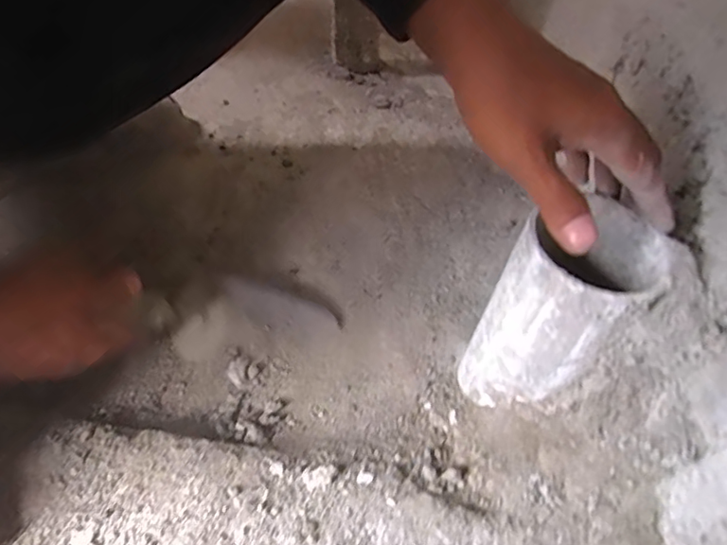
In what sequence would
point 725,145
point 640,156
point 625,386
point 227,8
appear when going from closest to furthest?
point 640,156 → point 725,145 → point 625,386 → point 227,8

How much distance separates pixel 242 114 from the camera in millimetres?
674

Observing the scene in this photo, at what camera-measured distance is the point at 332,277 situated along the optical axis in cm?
54.1

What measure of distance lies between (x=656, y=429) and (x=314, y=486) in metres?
0.24

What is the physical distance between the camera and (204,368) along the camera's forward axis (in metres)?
0.47

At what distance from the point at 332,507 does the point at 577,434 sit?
178mm

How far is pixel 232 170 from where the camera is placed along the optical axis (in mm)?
617

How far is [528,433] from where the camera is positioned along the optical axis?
40.2 cm

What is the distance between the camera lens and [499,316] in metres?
0.38

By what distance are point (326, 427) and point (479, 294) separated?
0.656 feet

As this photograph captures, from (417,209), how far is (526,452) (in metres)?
0.29

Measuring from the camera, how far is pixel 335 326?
49.8 centimetres

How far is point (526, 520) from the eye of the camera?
0.38 metres

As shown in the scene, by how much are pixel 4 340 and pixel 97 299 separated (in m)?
0.06

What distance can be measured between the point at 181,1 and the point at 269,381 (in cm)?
32.5

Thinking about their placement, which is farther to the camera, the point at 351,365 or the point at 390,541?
the point at 351,365

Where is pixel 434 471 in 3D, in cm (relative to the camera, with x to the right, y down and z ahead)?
(5.2, 14.5, 40.3)

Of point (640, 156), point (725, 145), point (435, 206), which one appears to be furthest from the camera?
point (435, 206)

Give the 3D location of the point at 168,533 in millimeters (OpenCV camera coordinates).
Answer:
(-123, 165, 350)

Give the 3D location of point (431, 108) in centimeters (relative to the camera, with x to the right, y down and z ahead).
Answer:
(8.6, -20.8, 70.2)

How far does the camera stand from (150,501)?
14.29 inches

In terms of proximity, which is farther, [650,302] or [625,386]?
[625,386]

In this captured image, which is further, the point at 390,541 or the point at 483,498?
the point at 483,498
